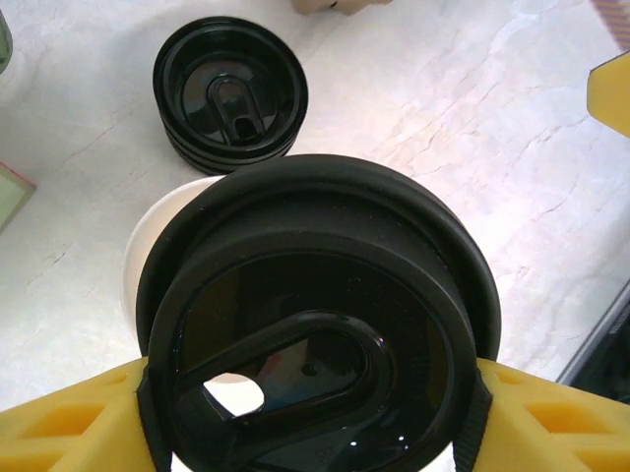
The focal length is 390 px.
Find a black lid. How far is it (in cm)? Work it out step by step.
Pixel: (230, 88)
Edges: (161, 113), (300, 68)
Size in the image = √((300 - 161)² + (113 - 68)²) = 146 px
Physical size ≈ 8.8 cm
Distance from the camera = focal length · physical size / size in the image = 390 · 8.8 / 146 = 23.5 cm
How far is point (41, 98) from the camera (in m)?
0.25
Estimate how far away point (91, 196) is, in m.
0.25
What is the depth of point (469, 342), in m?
0.08
